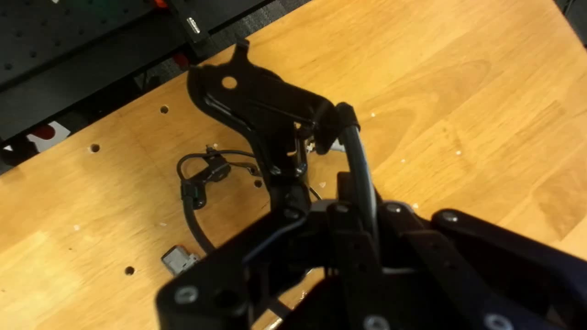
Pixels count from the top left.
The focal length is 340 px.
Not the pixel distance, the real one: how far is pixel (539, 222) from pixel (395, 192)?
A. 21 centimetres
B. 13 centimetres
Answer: A
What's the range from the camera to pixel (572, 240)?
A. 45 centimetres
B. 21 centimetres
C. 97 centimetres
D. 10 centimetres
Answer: A
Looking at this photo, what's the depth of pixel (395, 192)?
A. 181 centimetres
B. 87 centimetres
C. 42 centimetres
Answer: C
